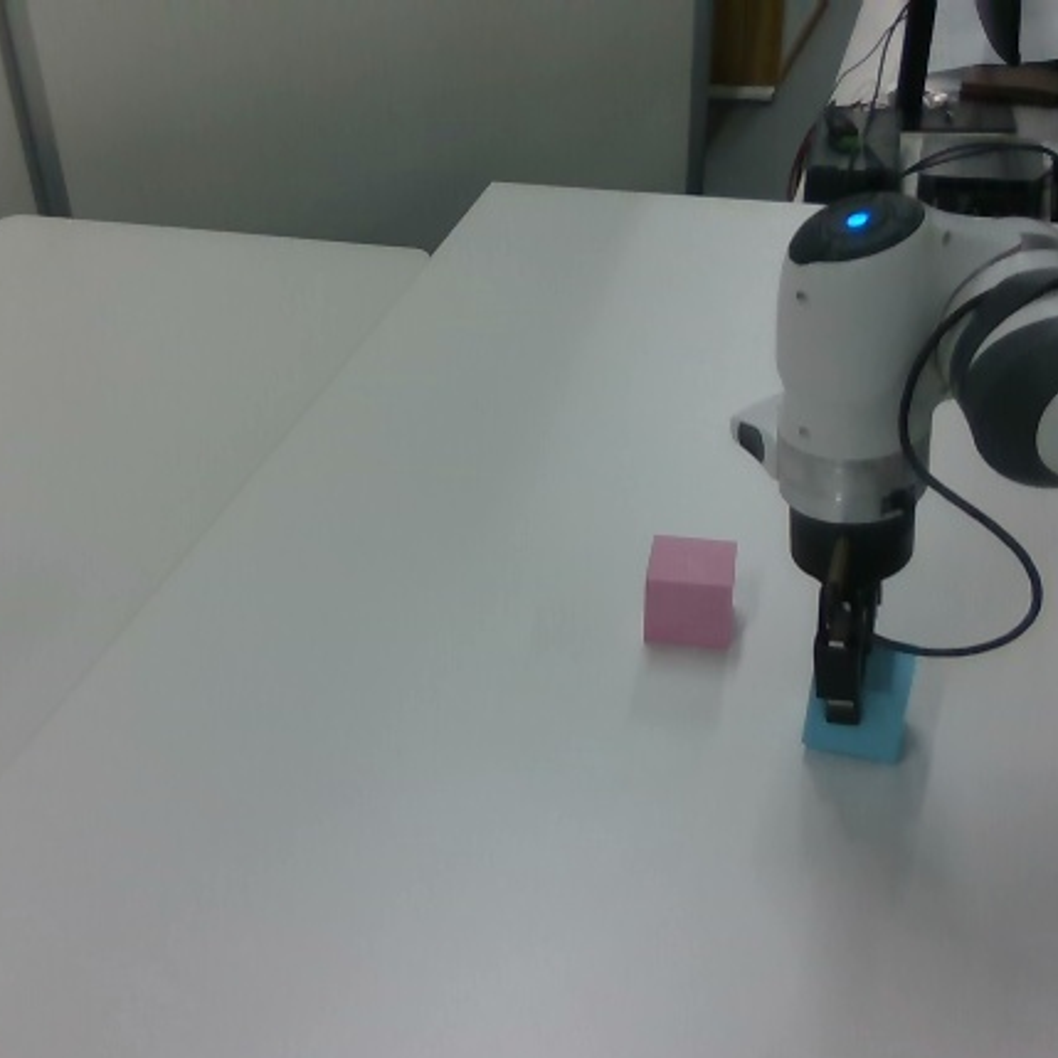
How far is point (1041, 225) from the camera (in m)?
0.839
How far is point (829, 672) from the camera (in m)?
0.945
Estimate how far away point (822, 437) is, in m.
0.863
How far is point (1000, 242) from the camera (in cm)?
81.5
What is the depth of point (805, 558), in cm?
93.9
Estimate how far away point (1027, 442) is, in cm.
76.4
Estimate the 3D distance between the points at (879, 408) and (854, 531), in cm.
9.3
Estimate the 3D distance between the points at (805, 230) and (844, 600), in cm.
23.9
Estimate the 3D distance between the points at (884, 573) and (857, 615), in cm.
3.2
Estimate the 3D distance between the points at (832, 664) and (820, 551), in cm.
7.3
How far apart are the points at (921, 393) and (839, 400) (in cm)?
5.5
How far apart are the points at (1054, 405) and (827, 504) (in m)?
0.164
